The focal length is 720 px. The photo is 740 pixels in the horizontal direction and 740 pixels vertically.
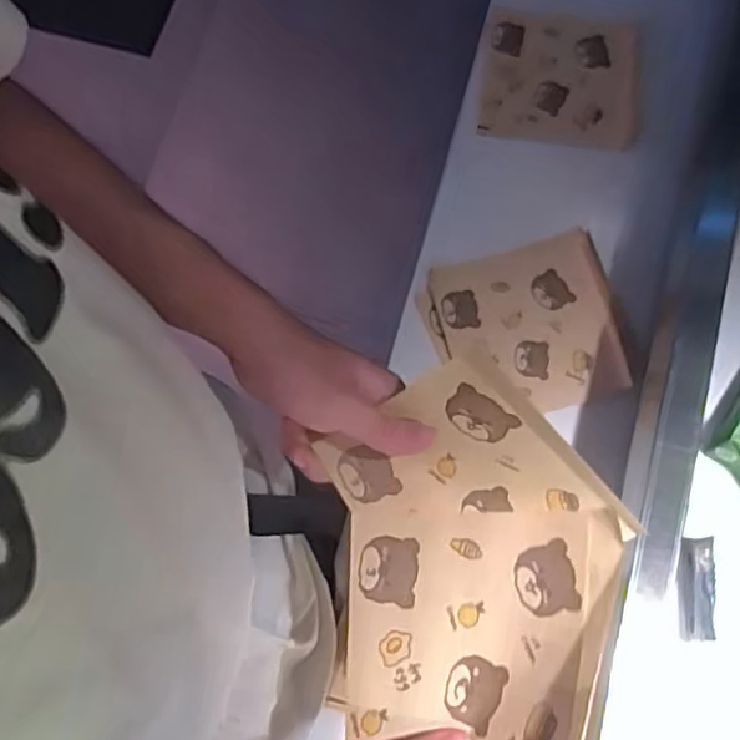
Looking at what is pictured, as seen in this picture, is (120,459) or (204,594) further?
(204,594)

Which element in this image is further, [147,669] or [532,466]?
[532,466]

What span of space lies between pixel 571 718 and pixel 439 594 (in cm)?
9.0

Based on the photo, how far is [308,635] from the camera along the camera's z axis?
0.439 m

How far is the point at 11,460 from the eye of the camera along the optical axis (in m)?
0.248

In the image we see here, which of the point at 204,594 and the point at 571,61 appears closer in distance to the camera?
the point at 204,594

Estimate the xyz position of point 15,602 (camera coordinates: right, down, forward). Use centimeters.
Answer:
(-11.9, 7.9, 23.8)

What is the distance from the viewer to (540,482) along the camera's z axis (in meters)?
0.389

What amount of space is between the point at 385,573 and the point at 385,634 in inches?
1.24

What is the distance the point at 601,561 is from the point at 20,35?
1.138 ft

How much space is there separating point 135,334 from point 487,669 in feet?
0.754

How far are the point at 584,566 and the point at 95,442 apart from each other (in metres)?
0.227

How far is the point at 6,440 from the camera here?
245 mm

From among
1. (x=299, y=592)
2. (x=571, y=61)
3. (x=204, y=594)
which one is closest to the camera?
(x=204, y=594)

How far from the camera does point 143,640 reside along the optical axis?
29.3 cm

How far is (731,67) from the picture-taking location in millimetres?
1163

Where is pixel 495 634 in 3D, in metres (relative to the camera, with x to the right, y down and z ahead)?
(0.064, 0.134, 0.345)

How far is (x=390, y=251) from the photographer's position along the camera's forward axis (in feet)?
6.295

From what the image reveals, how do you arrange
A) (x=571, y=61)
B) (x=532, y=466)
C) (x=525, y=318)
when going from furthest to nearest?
(x=571, y=61), (x=525, y=318), (x=532, y=466)

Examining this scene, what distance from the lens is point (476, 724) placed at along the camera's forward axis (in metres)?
0.332

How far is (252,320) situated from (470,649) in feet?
0.676

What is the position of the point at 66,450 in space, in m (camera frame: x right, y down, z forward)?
(-0.112, 0.032, 0.271)

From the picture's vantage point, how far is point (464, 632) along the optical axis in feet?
1.150
